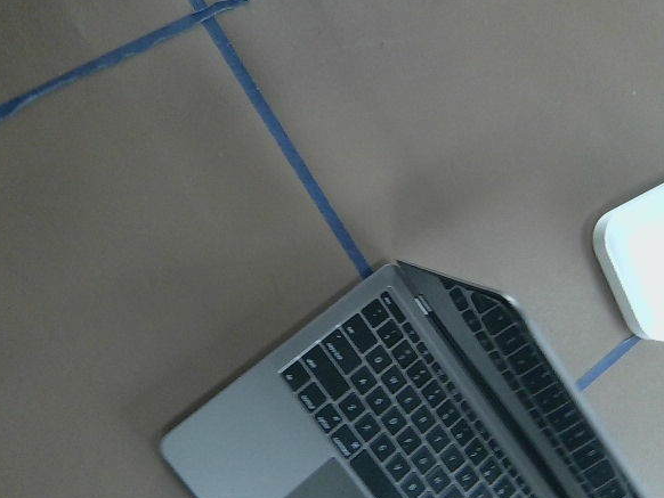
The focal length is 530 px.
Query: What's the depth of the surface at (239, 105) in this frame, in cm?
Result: Around 38.8 centimeters
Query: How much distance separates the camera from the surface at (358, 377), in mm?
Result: Around 390 millimeters
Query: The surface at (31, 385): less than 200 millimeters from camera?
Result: No
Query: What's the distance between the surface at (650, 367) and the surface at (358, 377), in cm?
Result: Around 26.9 centimeters
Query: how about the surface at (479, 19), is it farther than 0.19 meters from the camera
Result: Yes
